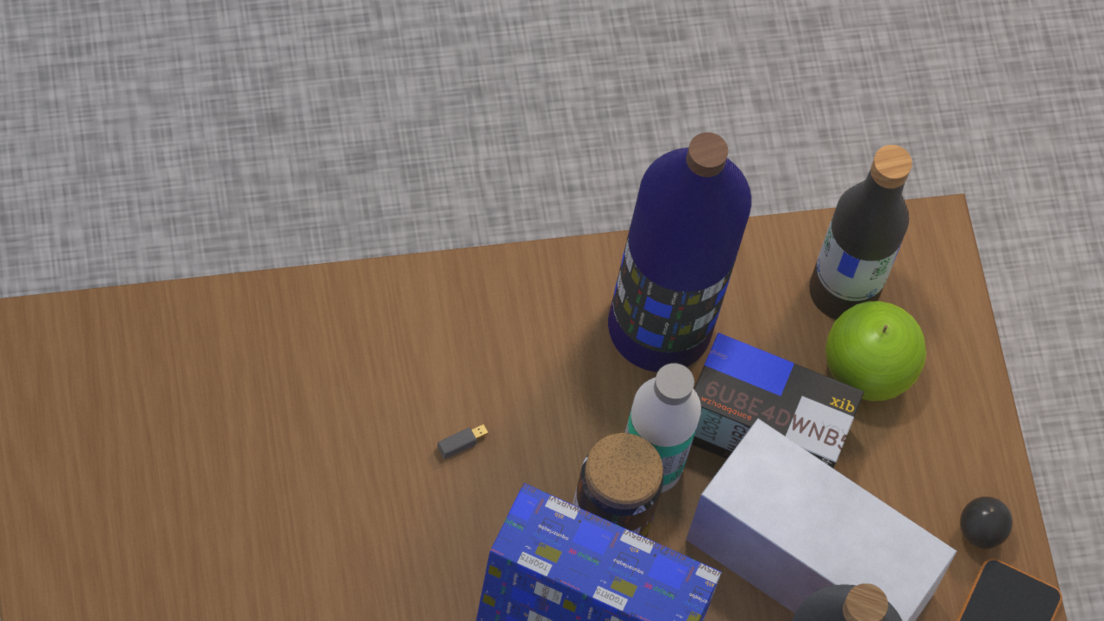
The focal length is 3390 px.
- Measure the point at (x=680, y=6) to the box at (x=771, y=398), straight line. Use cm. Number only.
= 103
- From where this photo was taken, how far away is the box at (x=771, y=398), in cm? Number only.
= 273
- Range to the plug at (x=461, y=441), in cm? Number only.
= 276
